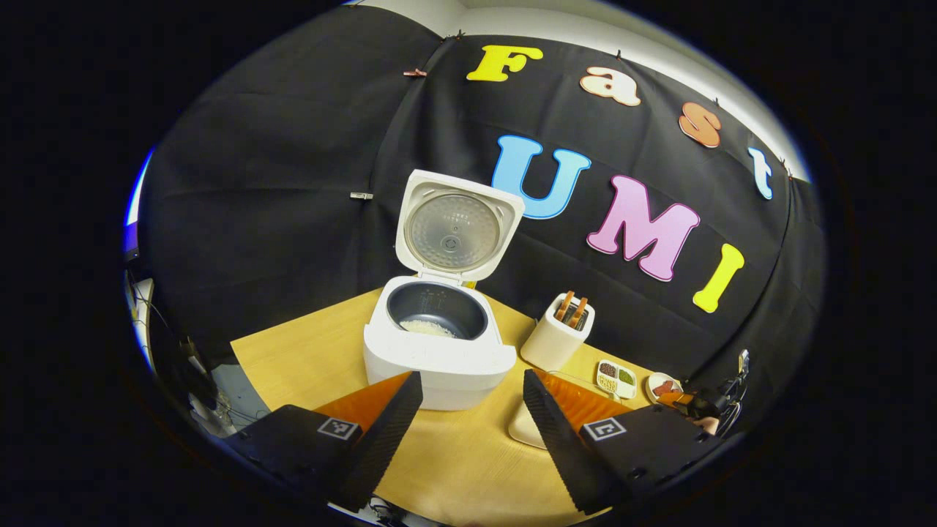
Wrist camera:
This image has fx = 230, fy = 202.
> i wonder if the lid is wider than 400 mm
no
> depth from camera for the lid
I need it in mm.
452 mm
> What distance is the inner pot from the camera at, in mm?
537 mm
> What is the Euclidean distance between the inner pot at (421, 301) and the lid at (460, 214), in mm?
244 mm
